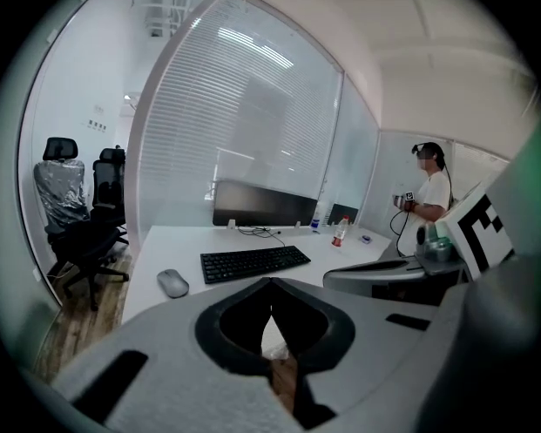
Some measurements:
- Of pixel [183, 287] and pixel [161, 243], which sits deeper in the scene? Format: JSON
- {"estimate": "pixel [161, 243]"}
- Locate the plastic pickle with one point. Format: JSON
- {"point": null}
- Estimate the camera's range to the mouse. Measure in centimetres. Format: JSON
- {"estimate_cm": 26.4}
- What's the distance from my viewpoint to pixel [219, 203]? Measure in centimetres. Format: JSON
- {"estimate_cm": 63.4}
